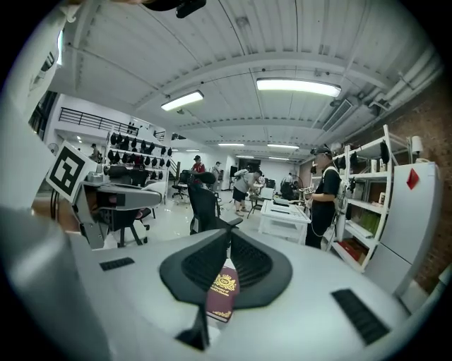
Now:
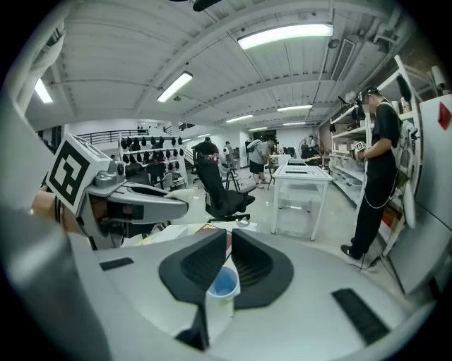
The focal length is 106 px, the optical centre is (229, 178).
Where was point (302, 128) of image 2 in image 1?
[284, 163]
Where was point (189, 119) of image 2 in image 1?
[183, 132]
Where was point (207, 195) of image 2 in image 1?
[195, 219]
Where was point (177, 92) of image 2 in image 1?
[183, 106]
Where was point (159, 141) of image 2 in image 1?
[150, 146]
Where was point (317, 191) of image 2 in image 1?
[296, 230]
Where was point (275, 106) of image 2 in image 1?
[265, 141]
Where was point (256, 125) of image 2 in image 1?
[243, 152]
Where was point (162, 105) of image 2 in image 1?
[163, 112]
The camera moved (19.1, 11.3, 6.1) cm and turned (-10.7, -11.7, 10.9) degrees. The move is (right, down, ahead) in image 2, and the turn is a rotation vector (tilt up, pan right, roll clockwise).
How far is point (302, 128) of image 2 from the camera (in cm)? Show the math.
In image 1: (284, 163)
Lens distortion: too large to triangulate
Estimated depth: about 424.5 cm
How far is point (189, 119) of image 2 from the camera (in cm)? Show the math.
In image 1: (183, 132)
Lens distortion: too large to triangulate
Estimated depth: about 405.2 cm
